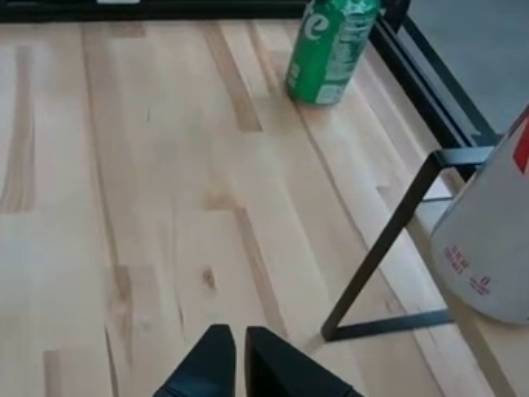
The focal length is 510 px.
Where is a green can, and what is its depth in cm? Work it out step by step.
Location: (319, 51)
Opposite edges: (299, 34), (360, 54)
Span in pixels = √((360 - 299)² + (54 - 34)²) = 64 px
True span ≈ 6.2 cm
Distance = focal length × true span / span in pixels = 510 × 6.2 / 64 = 49.4 cm
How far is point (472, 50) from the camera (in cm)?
218.4
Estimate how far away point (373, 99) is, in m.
0.554
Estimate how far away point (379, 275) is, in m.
0.416
